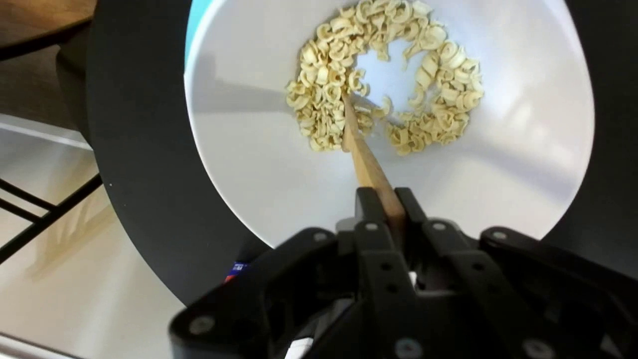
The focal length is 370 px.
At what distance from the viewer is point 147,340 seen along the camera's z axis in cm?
98.9

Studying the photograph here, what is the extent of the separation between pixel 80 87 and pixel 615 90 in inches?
40.67

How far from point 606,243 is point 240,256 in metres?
0.537

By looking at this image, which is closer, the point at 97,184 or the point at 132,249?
the point at 97,184

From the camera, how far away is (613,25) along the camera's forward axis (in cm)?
31.7

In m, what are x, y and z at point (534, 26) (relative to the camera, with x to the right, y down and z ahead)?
(0.132, -0.096, 0.228)

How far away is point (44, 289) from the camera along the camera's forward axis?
1090 millimetres

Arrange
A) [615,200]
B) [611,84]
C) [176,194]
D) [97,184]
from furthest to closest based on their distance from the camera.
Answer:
[97,184] → [176,194] → [615,200] → [611,84]

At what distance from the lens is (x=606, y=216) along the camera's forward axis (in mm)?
428

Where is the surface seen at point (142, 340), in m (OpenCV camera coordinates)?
(-0.482, 0.434, 0.989)

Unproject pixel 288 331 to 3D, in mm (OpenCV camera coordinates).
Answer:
(-10, 44, 106)

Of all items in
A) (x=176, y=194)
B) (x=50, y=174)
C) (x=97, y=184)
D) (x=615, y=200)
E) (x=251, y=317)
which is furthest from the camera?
(x=50, y=174)

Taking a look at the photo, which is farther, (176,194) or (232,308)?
(176,194)

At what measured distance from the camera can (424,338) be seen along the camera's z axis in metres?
0.072

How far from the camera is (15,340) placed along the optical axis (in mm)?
984

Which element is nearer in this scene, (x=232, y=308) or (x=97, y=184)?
(x=232, y=308)

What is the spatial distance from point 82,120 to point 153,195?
1.774 feet

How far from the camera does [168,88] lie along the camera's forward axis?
0.476 m

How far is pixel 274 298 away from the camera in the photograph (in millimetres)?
96

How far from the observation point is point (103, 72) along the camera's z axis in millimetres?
488

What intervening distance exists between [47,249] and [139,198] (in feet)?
2.721

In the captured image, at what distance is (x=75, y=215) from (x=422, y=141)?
136.6cm

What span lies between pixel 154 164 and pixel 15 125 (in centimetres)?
168.5
